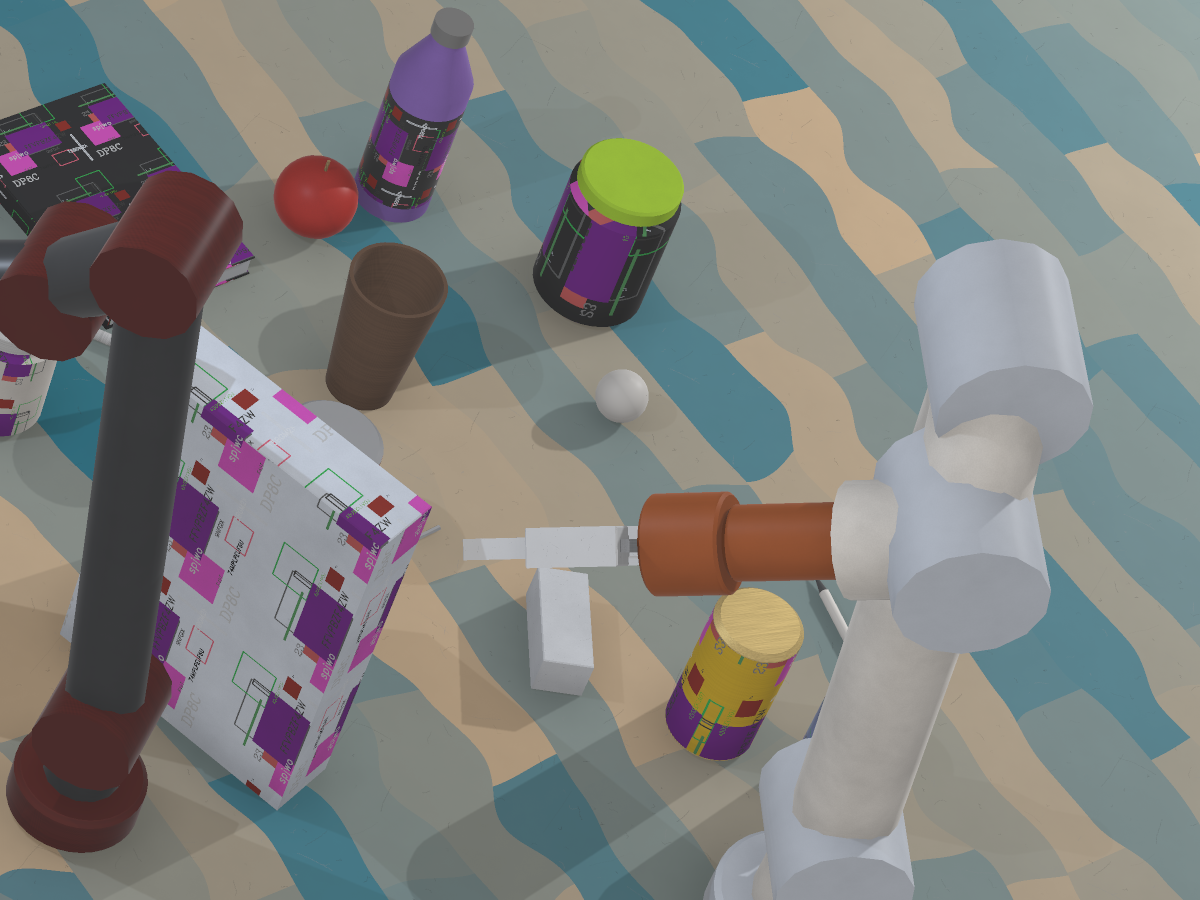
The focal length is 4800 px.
If you stretched a string from the box seen at (x=272, y=576) straight to the surface at (x=221, y=748), how long would it be? 18 cm
What's the camera's distance to the surface at (x=221, y=748)? 325 cm
What's the depth of the ball seen at (x=621, y=396) in this frame? 355 cm
Distance of the jar seen at (x=609, y=232) from camera < 800 cm? (yes/no) yes
I want to know how far the bottle seen at (x=417, y=121) is from the camera. 357 cm
How far apart are the jar seen at (x=609, y=232) and the ball seen at (x=621, y=396) in real space, point to point? 12 cm
How far back from the lens is the box seen at (x=272, y=576)? 313 cm
Let me know the depth of the surface at (x=103, y=335). 348 cm
